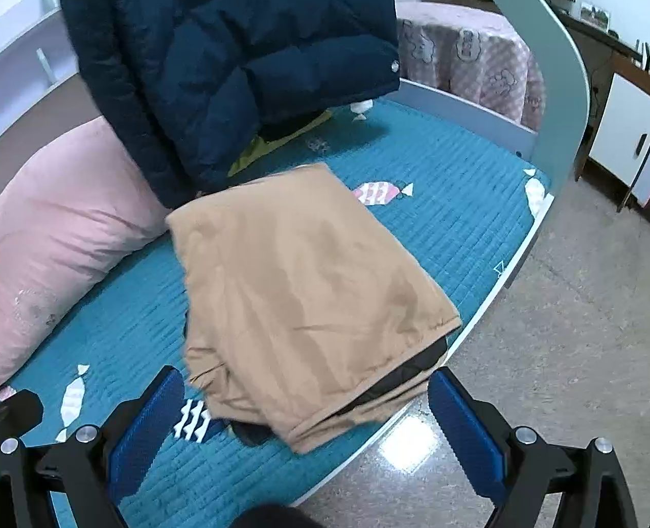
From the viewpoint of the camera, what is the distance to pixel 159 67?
0.941ft

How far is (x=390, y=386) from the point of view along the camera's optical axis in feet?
0.832

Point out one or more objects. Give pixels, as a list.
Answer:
- white cabinet [631, 129]
- pink checked cloth [463, 58]

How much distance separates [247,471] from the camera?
348 mm

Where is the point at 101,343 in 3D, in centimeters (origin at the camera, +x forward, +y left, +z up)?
(48.7, 43.7, -15.0)

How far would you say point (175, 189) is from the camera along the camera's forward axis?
0.415 m

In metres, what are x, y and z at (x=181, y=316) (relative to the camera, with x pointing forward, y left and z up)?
(0.512, 0.255, -0.090)

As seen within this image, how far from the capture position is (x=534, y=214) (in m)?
0.532

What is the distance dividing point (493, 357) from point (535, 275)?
1.286ft

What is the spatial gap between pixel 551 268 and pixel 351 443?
1.075 metres

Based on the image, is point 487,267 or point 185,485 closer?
point 185,485

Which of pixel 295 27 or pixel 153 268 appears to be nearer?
pixel 295 27

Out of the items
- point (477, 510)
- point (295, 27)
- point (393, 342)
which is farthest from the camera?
point (477, 510)

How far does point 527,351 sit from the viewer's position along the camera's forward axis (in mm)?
819

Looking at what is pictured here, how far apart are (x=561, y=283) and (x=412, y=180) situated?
81.2 cm

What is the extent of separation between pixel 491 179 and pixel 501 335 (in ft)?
1.695

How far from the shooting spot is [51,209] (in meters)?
0.442

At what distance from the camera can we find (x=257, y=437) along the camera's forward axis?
14.18 inches
